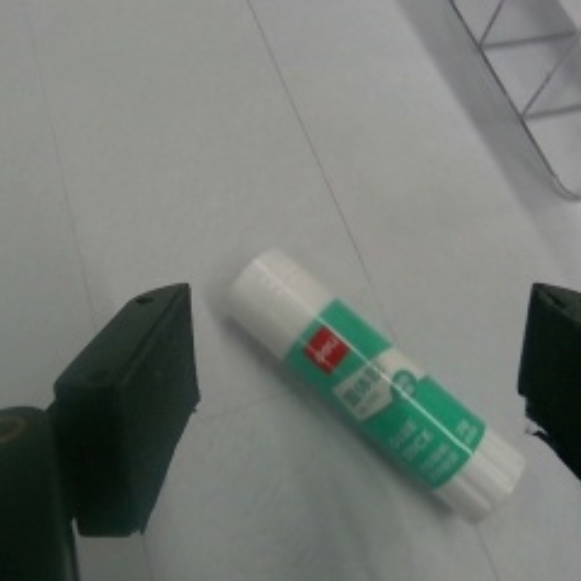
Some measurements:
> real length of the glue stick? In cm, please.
~9.6 centimeters
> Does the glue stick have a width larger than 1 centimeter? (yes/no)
Yes
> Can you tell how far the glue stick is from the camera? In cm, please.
~14.5 centimeters
